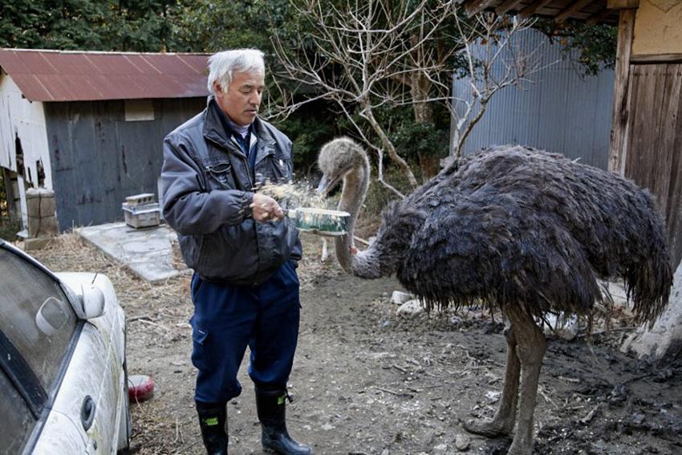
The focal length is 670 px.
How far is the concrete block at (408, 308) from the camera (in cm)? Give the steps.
Opposite edges: (396, 310), (424, 310)
Actual size: about 24.7 cm
Apparent size = 424 - 396 = 28 px
Depth = focal length * actual size / apparent size = 670 * 24.7 / 28 = 591.0 cm
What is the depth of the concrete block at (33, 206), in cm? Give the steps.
Opposite edges: (32, 198), (34, 218)
Actual size: about 27.4 cm
Apparent size = sqrt((34 - 32)^2 + (218 - 198)^2) = 20 px
Depth = focal length * actual size / apparent size = 670 * 27.4 / 20 = 917.9 cm
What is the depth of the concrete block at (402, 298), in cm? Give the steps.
Opposite edges: (391, 294), (413, 298)
Actual size: about 20.4 cm
Apparent size = sqrt((413 - 391)^2 + (298 - 294)^2) = 22 px
Depth = focal length * actual size / apparent size = 670 * 20.4 / 22 = 621.3 cm
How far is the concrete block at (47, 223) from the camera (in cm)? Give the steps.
Opposite edges: (54, 213), (54, 236)
Actual size: about 31.7 cm
Apparent size = 236 - 213 = 23 px
Depth = focal length * actual size / apparent size = 670 * 31.7 / 23 = 923.4 cm
